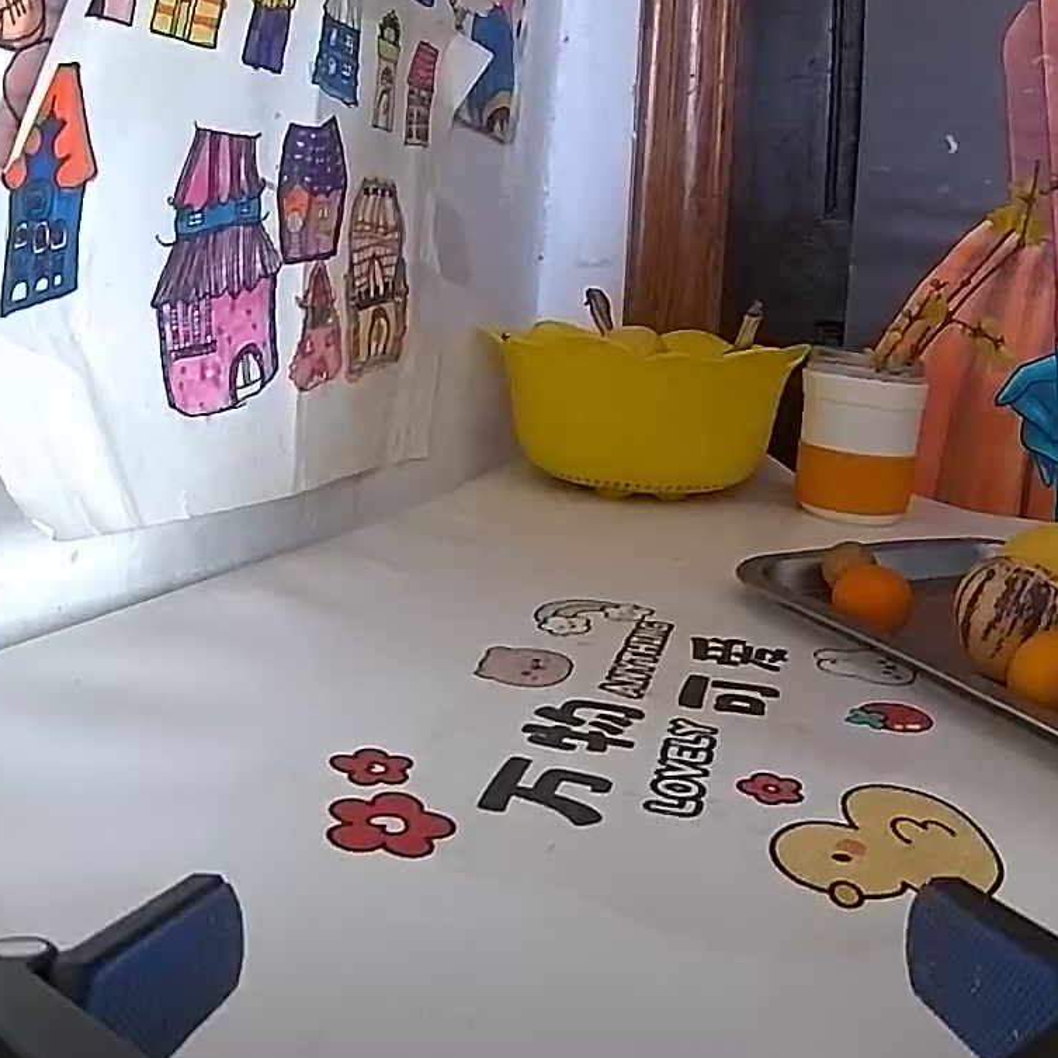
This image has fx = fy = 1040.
Prompt: Need to know the nearer one: the yellow bowl or the striped melon. Reply in plain English.
Response: The striped melon, it seems.

Prompt: Can u tell how long the yellow bowl is
Answer in centimetres. Reply in plain English.
Response: 16.4 cm or so.

Prompt: How much distance separates the camera from the orange-and-white cup? Answer in centimetres. Reply in plain English.
Response: It's about 61.7 cm away.

